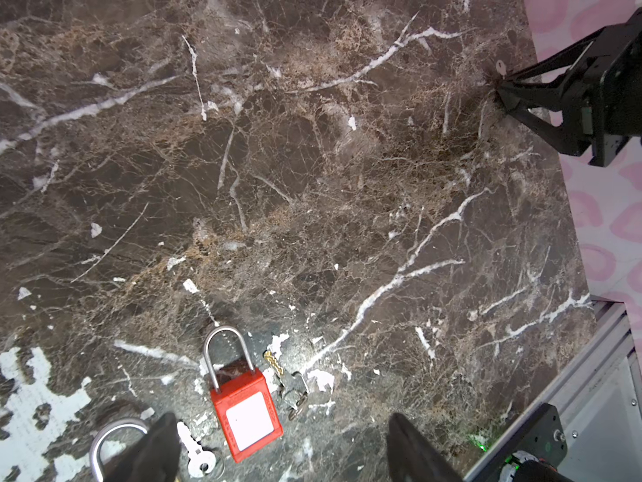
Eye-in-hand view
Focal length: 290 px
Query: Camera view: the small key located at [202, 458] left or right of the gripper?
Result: Confirmed: left.
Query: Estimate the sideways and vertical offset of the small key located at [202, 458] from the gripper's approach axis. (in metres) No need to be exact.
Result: The sideways and vertical offset from the gripper's axis to the small key located at [202, 458] is 0.05 m left and 0.13 m down.
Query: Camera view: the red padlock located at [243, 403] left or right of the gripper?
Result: Confirmed: left.
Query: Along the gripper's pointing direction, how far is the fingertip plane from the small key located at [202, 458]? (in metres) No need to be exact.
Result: 0.07 m forward.
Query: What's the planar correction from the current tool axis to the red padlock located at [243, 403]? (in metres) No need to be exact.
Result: The gripper should go 0.02 m left and 0.09 m down.
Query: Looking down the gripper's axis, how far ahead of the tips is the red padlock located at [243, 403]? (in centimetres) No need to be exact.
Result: 8 cm or so.
